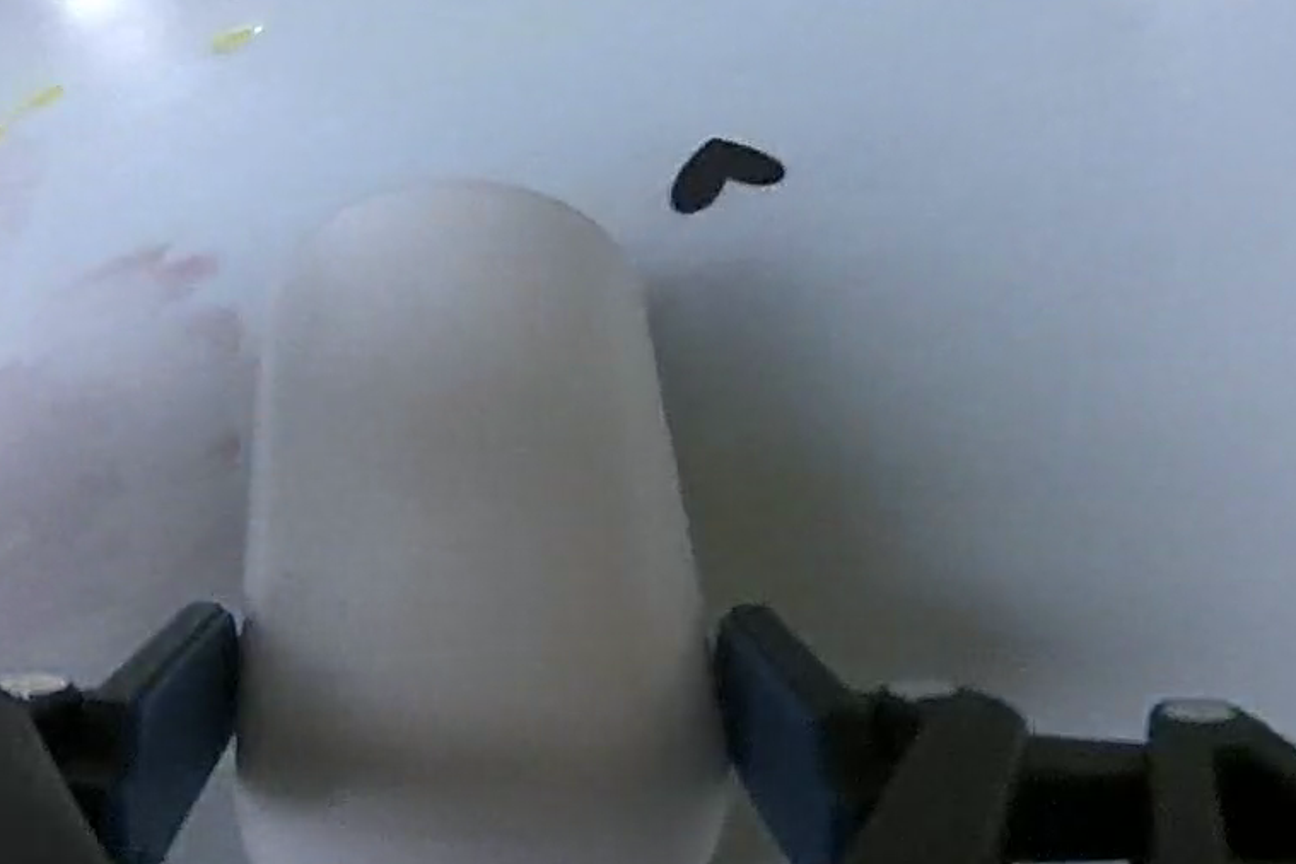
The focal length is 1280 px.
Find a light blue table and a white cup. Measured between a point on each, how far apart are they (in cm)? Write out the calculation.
Light blue table: at (1059, 332), depth ~ 20.4 cm
White cup: at (473, 554), depth ~ 12.4 cm
Gap in the image plane ~ 10.2 cm
Depth gap = 20.4 - 12.4 = 8.0 cm
Total distance = sqrt(gap in the image plane**2 + depth gap**2) = sqrt(10.2**2 + 8.0**2) = 13.0 cm
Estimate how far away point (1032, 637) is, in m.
0.17
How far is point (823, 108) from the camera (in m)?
0.27
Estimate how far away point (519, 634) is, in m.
0.12
